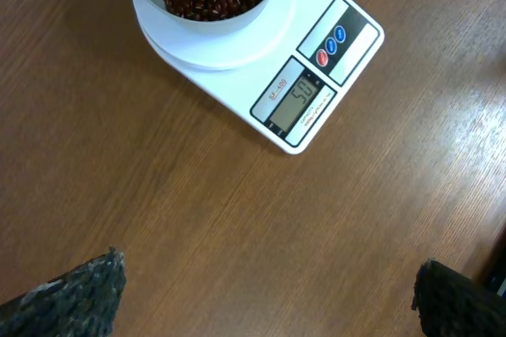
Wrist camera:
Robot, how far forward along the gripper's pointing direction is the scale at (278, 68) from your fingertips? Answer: around 23 cm
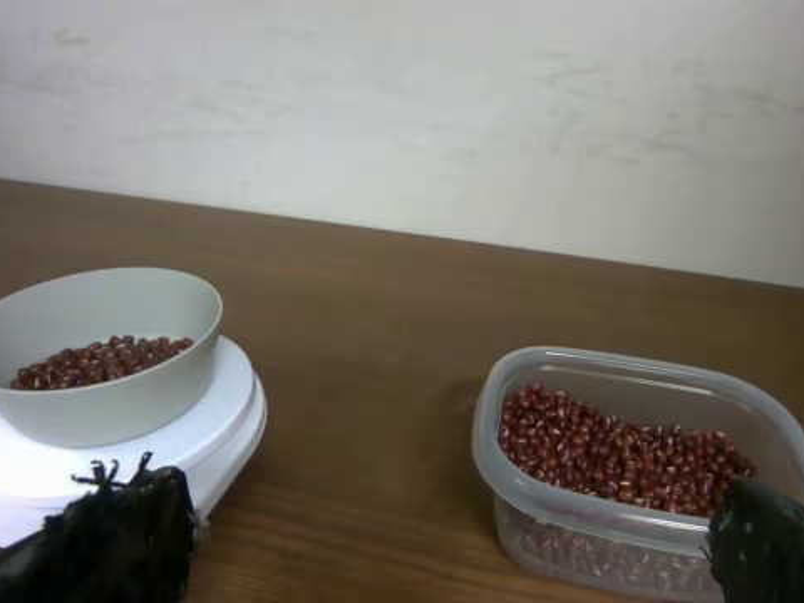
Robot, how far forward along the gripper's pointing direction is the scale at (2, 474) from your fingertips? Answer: around 12 cm
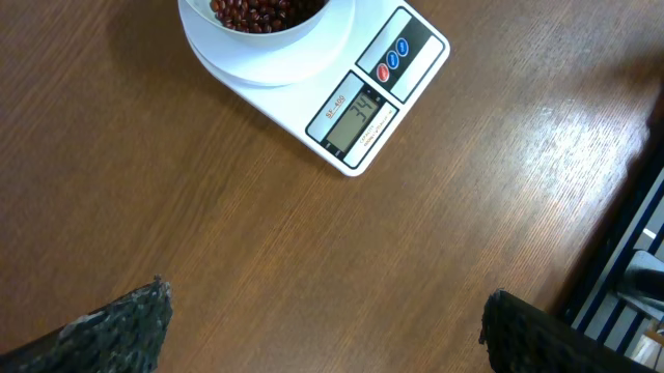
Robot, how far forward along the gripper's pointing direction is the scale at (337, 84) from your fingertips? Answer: around 23 cm
